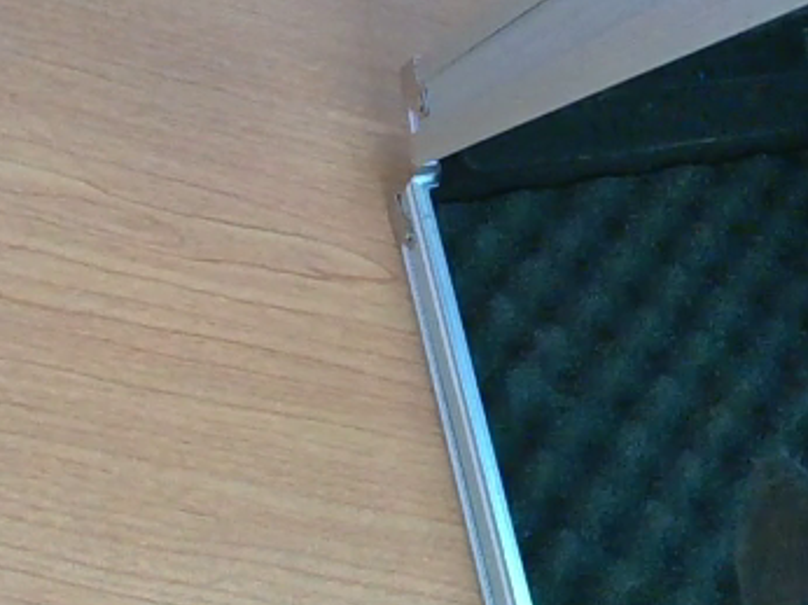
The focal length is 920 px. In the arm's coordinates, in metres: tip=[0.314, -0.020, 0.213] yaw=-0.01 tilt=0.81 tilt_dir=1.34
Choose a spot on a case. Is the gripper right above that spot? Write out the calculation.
Case: pixel (645, 148)
Spot straight below the gripper: (179, 511)
Offset right in the image ≈ 0.145 m
Offset up in the image ≈ 0.115 m
Image right, in the arm's axes = (cos(yaw), sin(yaw)) = (cos(-0.01), sin(-0.01)) = (1.000, -0.010)
Image up, in the arm's axes = (-sin(yaw), cos(yaw)) = (0.010, 1.000)
Move = offset right × image right + offset up × image up = 0.145 × (1.000, -0.010) + 0.115 × (0.010, 1.000) = (0.146, 0.114) m
Goal = tip + move = (0.314, -0.020) + (0.146, 0.114) = (0.460, 0.094) m
Length of the move = √(0.146² + 0.114²) = 0.185 m
Lined up (within 0.02 m)? 0.185 ≥ 0.02, so no
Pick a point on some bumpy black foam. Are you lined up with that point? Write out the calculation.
Bumpy black foam: pixel (662, 318)
Spot straight below the gripper: (179, 511)
Offset right in the image ≈ 0.161 m
Offset up in the image ≈ 0.064 m
Image right, in the arm's axes = (cos(yaw), sin(yaw)) = (cos(-0.01), sin(-0.01)) = (1.000, -0.010)
Image up, in the arm's axes = (-sin(yaw), cos(yaw)) = (0.010, 1.000)
Move = offset right × image right + offset up × image up = 0.161 × (1.000, -0.010) + 0.064 × (0.010, 1.000) = (0.162, 0.062) m
Goal = tip + move = (0.314, -0.020) + (0.162, 0.062) = (0.476, 0.042) m
Length of the move = √(0.162² + 0.062²) = 0.173 m
Lined up (within 0.02 m)? 0.173 ≥ 0.02, so no
